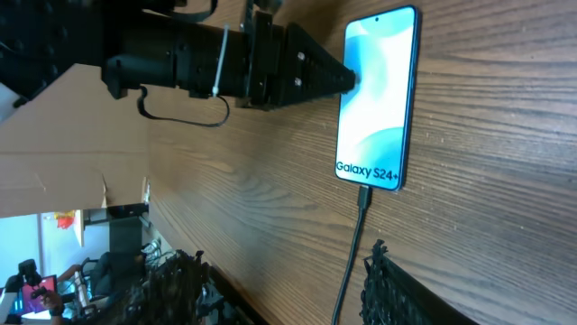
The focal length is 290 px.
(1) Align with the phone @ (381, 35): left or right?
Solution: Right
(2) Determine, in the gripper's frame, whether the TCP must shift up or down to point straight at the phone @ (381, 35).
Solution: Up
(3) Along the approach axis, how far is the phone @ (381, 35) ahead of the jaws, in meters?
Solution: 0.214 meters
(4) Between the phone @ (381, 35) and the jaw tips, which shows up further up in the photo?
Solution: The phone @ (381, 35)
